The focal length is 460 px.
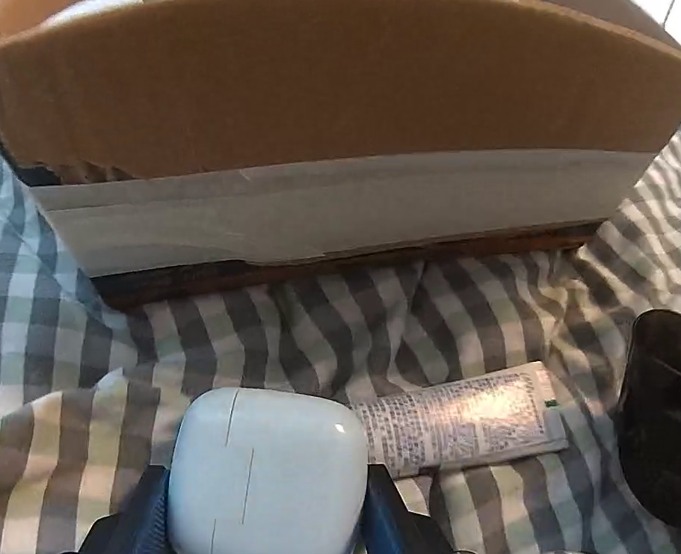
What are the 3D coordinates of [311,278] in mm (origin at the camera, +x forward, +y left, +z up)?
(167, 11, -1)

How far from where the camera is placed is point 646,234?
0.188 m

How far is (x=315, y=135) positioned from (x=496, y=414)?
0.101m

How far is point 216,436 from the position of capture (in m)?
0.095

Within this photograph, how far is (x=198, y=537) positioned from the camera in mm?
86

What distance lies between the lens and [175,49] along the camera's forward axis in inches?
3.13

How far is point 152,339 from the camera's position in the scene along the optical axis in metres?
0.144

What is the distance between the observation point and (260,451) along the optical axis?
95 mm

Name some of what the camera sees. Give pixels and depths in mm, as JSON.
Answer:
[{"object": "white rounded earbud case", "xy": [271, 484], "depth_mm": 92}, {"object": "printed white tube", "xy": [461, 430], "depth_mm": 134}, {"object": "open cardboard box", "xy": [318, 96], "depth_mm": 98}]

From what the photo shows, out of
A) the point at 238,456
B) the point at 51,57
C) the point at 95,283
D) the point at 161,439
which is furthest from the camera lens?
the point at 95,283

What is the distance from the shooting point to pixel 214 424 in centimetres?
9.7

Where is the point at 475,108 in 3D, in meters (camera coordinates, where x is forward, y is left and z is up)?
(0.111, -0.036, 0.044)

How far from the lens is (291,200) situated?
124 mm

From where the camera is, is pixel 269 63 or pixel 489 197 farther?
pixel 489 197

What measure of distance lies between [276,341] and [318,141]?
0.238 feet

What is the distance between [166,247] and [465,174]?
3.56 inches

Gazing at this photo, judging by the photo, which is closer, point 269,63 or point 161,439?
point 269,63

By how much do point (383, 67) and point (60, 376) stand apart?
120 millimetres
